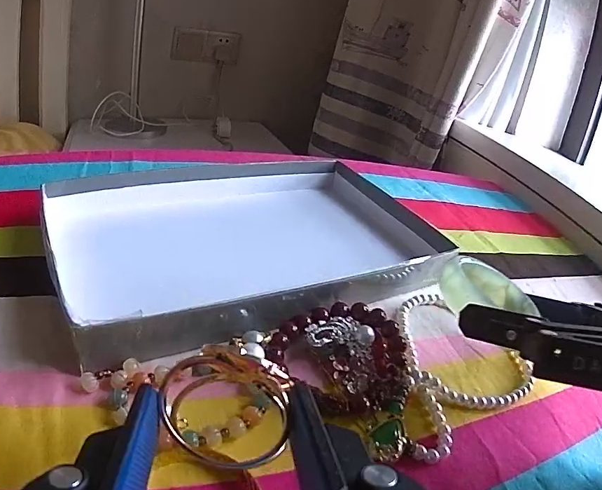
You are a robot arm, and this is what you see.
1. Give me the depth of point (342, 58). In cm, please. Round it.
92 cm
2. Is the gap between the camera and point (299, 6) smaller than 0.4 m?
No
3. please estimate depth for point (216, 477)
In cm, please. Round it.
16 cm
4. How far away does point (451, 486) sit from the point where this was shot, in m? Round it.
0.19 m
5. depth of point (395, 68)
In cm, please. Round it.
87 cm
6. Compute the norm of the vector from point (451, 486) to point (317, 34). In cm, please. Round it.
116 cm
